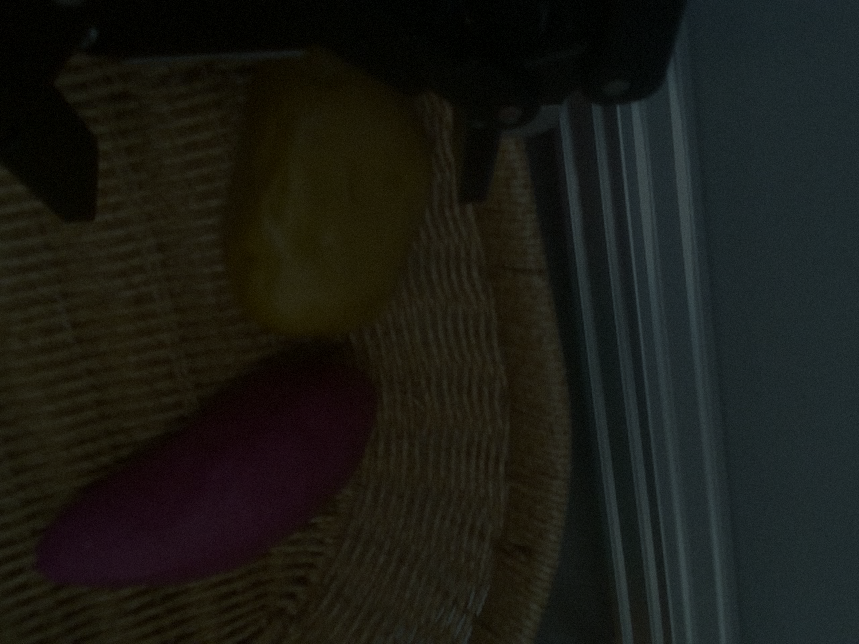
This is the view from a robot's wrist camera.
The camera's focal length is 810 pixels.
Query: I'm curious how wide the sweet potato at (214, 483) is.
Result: The sweet potato at (214, 483): about 46mm.
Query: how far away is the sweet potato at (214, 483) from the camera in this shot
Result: The camera is 241mm from the sweet potato at (214, 483).
